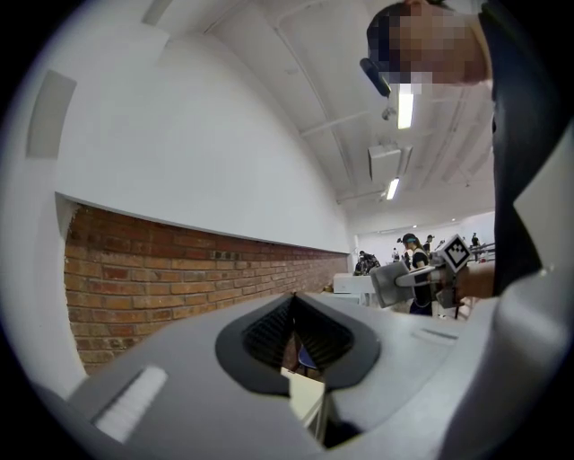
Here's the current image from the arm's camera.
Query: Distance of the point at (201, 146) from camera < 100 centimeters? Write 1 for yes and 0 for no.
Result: 1
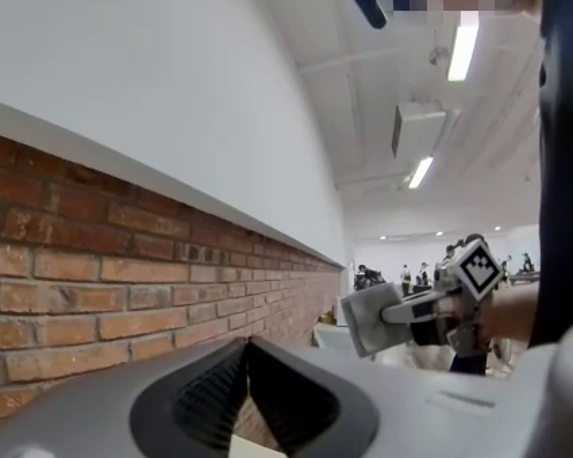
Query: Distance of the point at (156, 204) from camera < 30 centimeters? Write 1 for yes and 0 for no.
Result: 0
